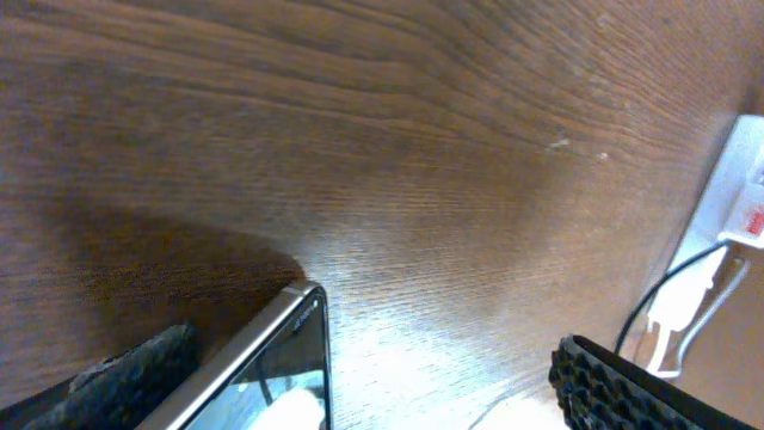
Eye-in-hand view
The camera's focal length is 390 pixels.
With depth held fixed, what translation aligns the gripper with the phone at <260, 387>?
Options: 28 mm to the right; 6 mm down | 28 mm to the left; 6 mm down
28 mm to the left; 6 mm down
